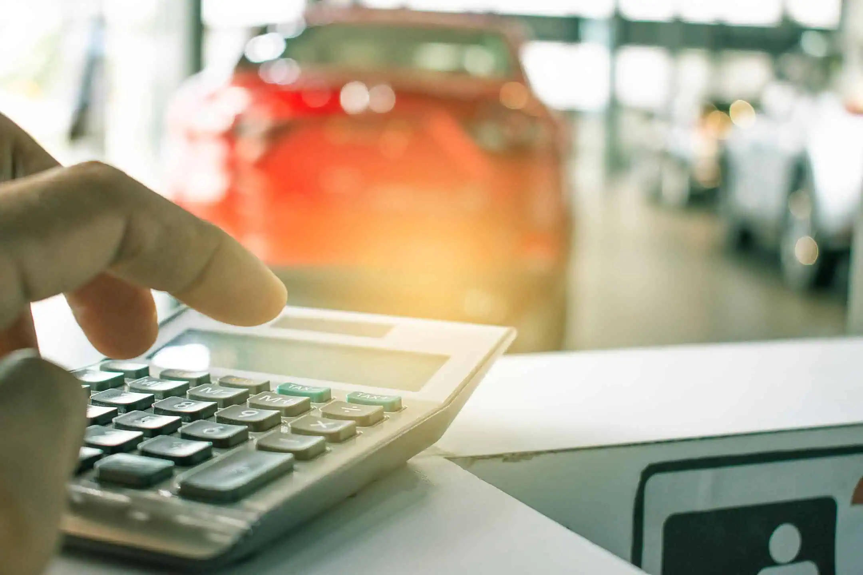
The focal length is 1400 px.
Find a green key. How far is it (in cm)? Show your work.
Location: (375, 400)
Opposite edges: (348, 396), (400, 404)
Size in the image = sqrt((400 - 348)**2 + (404 - 396)**2) = 53 px
Physical size ~ 1.5 cm
Depth = focal length * physical size / size in the image = 1400 * 1.5 / 53 = 39.6 cm
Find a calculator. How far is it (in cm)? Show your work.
Location: (259, 427)
Opposite edges: (69, 496), (514, 334)
Size in the image = sqrt((514 - 69)**2 + (496 - 334)**2) = 474 px
Physical size ~ 12.5 cm
Depth = focal length * physical size / size in the image = 1400 * 12.5 / 474 = 36.9 cm
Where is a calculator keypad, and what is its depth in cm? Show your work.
Location: (212, 429)
Opposite edges: (85, 434), (401, 408)
Size in the image = sqrt((401 - 85)**2 + (434 - 408)**2) = 317 px
Physical size ~ 8.1 cm
Depth = focal length * physical size / size in the image = 1400 * 8.1 / 317 = 35.8 cm
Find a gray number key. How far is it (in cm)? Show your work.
Location: (235, 475)
Opposite edges: (179, 491), (293, 459)
Size in the image = sqrt((293 - 179)**2 + (491 - 459)**2) = 118 px
Physical size ~ 2.8 cm
Depth = focal length * physical size / size in the image = 1400 * 2.8 / 118 = 33.2 cm
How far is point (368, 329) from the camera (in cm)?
44.7
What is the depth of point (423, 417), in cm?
37.8
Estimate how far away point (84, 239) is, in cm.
29.9
